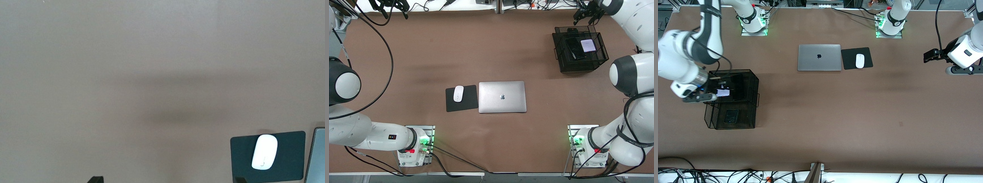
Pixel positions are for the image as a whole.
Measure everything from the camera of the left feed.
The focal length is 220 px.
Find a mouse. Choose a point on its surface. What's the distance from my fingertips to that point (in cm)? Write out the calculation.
Where the fingertips would meet: at (169, 181), depth ≈ 16.4 cm
Mouse: at (264, 151), depth ≈ 60.2 cm
Ahead = object depth − fingertip depth = 60.2 − 16.4 = 43.8 cm
Right of the fingertips ≈ 23.5 cm
Down from the fingertips ≈ 8.3 cm
Straight-line distance = √(ahead² + right² + down²) = √(43.8² + 23.5² + 8.3²) = 50.4 cm
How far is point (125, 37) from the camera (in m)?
0.544
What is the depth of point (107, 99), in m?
0.597
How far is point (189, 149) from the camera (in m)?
0.634
